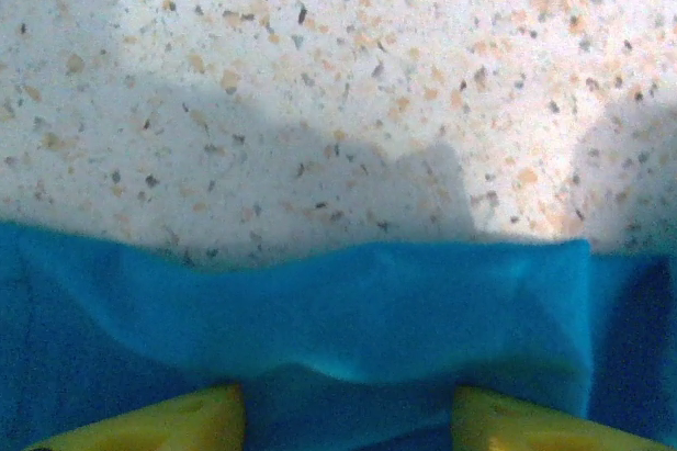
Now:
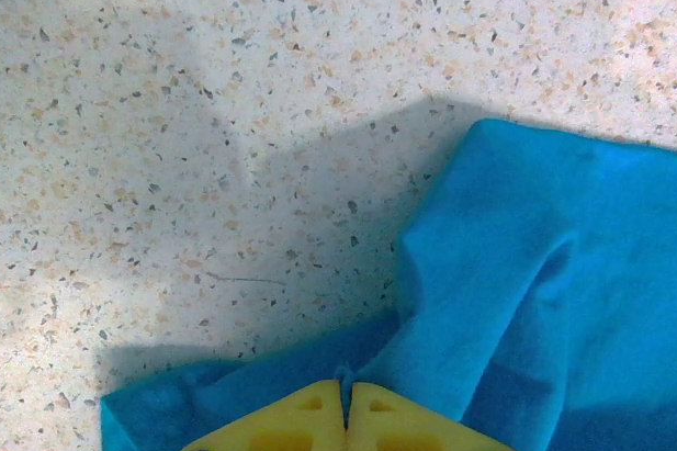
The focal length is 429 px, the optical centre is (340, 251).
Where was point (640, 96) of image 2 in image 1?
[559, 102]
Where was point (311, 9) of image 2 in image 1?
out of view
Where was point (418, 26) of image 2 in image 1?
[171, 7]
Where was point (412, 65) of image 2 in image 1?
[167, 74]
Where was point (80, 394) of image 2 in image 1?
out of view
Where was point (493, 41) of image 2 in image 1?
[300, 23]
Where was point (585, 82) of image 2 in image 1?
[464, 85]
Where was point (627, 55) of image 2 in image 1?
[533, 34]
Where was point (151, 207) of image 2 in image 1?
out of view
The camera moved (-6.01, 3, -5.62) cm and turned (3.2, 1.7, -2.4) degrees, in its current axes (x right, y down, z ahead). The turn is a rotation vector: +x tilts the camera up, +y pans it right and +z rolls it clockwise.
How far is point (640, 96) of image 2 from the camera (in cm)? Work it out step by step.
Match in image 1: (559, 102)
Lens distortion: small
Without the rotation = (559, 102) rotated by (-3.2, -1.7, 2.4) degrees = (545, 139)
Parallax in x = 545 − 640 = -95 px
Pixels from centre = 545 − 340 = 205 px
Depth = (focal length × move right − pixels from centre × move ahead) / parallax = (429 × (-6.01) − 205 × (-5.62)) / (-95) = (-2578.29 − (-1152.1)) / (-95) = -1426.19 / (-95) = 15.0 cm
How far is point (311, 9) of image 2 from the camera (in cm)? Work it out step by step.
Match in image 1: out of view, so can't triangulate
Depth ≈ 14.0 cm
